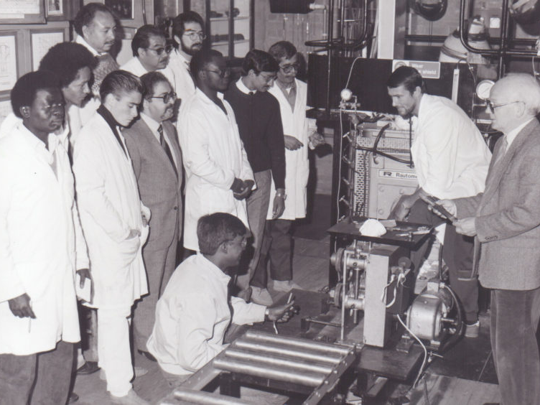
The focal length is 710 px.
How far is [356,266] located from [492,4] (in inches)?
194

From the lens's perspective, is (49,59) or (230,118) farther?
(230,118)

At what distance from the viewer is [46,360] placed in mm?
2966

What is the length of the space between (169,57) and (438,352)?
8.22ft

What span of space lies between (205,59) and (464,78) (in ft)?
5.45

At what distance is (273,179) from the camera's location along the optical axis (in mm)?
4664

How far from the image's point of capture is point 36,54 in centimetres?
425

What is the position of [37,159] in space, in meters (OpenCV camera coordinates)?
(-0.89, -0.16, 2.73)

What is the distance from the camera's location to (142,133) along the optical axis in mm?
3562

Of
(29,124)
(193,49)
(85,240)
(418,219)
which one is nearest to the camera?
(29,124)

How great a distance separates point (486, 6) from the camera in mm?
7116

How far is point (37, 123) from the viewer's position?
8.97 ft

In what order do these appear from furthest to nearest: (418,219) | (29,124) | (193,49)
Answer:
(193,49) > (418,219) > (29,124)

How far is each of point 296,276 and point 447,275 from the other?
1302 millimetres

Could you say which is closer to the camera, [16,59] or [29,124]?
[29,124]

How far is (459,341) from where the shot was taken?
13.8ft

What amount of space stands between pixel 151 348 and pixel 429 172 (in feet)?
5.65

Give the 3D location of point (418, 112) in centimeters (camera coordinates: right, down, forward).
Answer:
(80, -48, 379)

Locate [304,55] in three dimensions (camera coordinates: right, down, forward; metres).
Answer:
(0.35, -1.52, 7.31)

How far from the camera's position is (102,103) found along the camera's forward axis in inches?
131

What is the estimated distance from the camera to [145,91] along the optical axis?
11.6 ft

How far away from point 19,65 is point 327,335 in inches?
93.1
